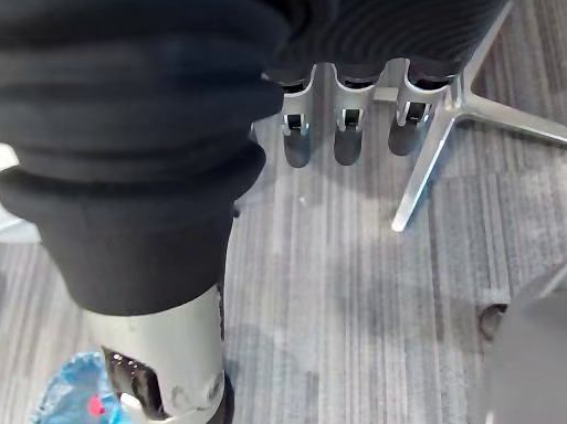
The point at (108, 133) has a depth from the camera of 1.7 inches.
The point at (424, 298) lies at roughly 22.0 inches from the camera.
Comparing the point at (88, 62) and the point at (430, 60), the more distant object is the point at (430, 60).
Between the point at (344, 184) and the point at (474, 109), the one that comes first in depth is the point at (474, 109).
The point at (457, 413) appears at a camera distance of 19.4 inches.
